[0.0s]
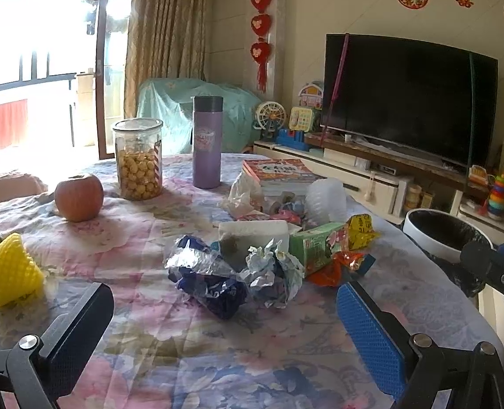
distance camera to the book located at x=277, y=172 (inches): 25.3
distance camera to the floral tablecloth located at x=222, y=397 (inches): 7.4
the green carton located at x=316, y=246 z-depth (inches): 13.7
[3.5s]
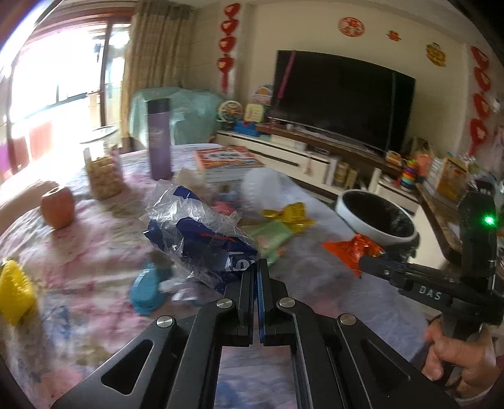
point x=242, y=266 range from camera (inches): 4.6
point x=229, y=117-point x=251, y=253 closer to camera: point x=251, y=253
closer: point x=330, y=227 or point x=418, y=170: point x=330, y=227
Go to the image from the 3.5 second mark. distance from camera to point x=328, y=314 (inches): 7.6
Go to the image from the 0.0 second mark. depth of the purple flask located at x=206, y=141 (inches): 22.3
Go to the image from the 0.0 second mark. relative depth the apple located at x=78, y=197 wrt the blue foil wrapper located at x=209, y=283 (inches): 6.1
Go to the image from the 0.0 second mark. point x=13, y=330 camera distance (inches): 7.5
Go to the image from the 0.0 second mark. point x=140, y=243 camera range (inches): 15.2
